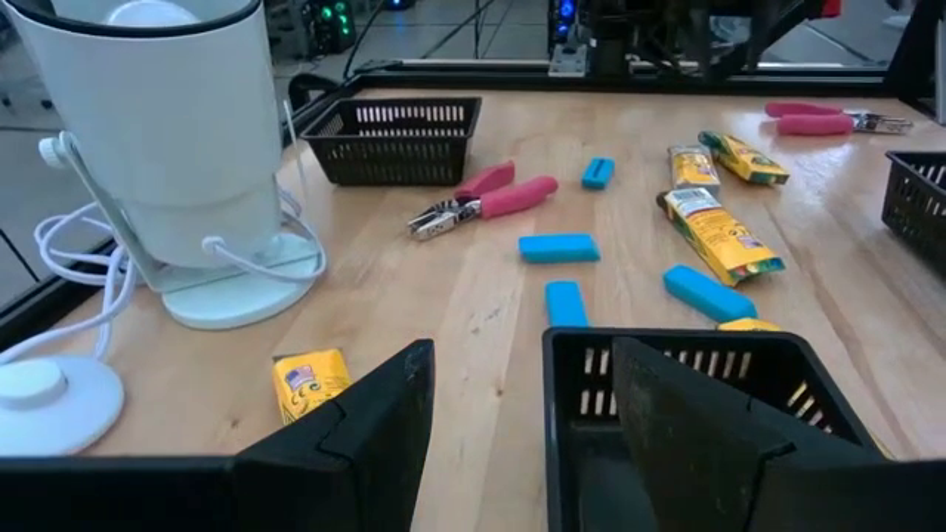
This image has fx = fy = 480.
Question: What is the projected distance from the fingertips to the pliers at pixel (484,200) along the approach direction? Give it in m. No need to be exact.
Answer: 0.31 m

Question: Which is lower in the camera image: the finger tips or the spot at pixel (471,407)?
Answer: the spot at pixel (471,407)

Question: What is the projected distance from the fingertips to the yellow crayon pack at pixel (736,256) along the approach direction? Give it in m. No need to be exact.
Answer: 0.21 m

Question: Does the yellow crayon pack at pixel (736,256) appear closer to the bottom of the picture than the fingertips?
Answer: no

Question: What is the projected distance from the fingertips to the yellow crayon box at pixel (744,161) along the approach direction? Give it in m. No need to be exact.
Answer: 0.36 m

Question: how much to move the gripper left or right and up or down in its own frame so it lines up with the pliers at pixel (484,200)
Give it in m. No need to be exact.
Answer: left by 0.01 m / down by 0.03 m

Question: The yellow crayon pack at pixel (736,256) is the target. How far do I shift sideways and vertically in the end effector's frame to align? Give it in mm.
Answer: right by 165 mm / down by 45 mm

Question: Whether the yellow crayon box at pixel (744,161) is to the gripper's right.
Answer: yes

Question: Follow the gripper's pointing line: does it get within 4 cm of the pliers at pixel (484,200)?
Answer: yes

